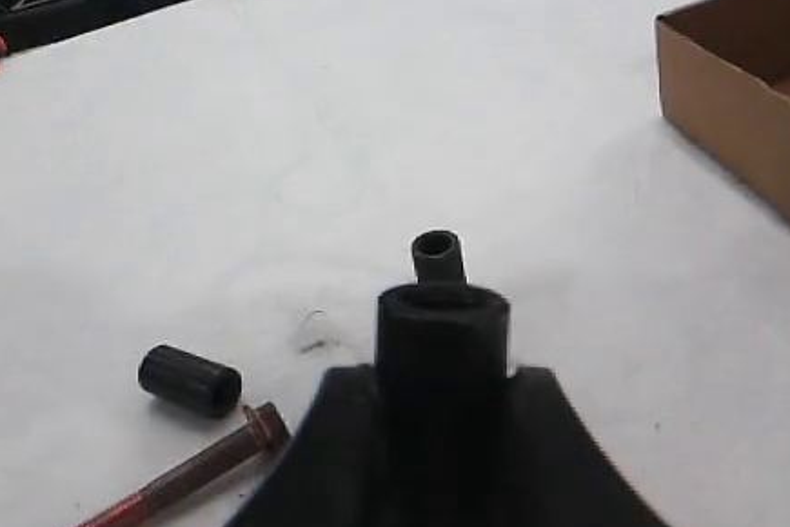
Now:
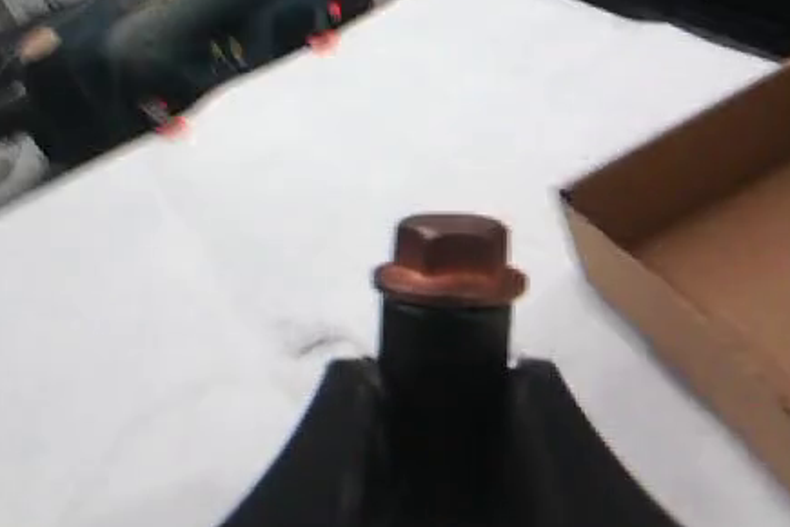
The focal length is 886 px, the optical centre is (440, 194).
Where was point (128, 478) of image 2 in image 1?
[200, 238]
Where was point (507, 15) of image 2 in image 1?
out of view
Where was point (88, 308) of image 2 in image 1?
[162, 111]
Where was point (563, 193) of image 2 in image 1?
[660, 18]
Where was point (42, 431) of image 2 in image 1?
[114, 198]
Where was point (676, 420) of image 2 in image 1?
[754, 230]
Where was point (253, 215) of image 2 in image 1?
[332, 53]
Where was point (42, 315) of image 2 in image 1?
[116, 113]
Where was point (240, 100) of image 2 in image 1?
out of view
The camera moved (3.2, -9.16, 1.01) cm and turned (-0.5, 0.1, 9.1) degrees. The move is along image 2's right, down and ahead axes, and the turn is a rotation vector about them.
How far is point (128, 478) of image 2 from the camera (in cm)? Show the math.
In image 1: (200, 238)
Lens distortion: small
Corrected for the turn = (200, 238) rotated by (0.5, -0.1, -9.1) degrees = (208, 268)
Shift in y = 268 - 478 = -210 px
Pixels from centre = 268 - 194 = 74 px
Depth = (focal length * move down - pixels from centre * move ahead) / shift = (886 * (-9.16) - 74 * 1.01) / (-210) = (-8115.76 - 74.74) / (-210) = -8190.5 / (-210) = 39.0 cm
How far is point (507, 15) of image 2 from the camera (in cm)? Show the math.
In image 1: out of view, so can't triangulate
Estimated depth: about 63.1 cm
